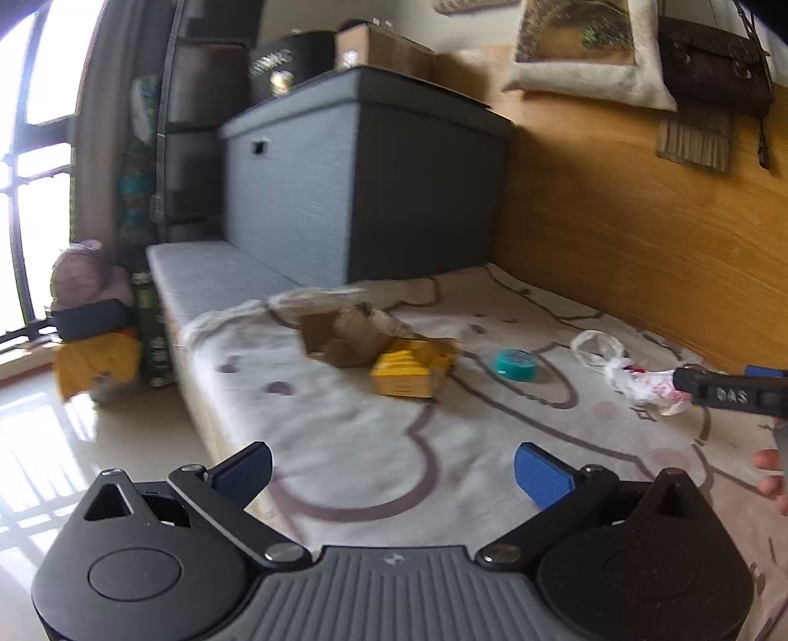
How wide does the hand have to open to take the teal round lid?
Answer:
around 4.8 centimetres
What's the z-distance of the teal round lid from the camera?
Answer:
around 39.4 centimetres
What's the range from the camera to the wooden headboard?
Answer:
around 44.9 centimetres
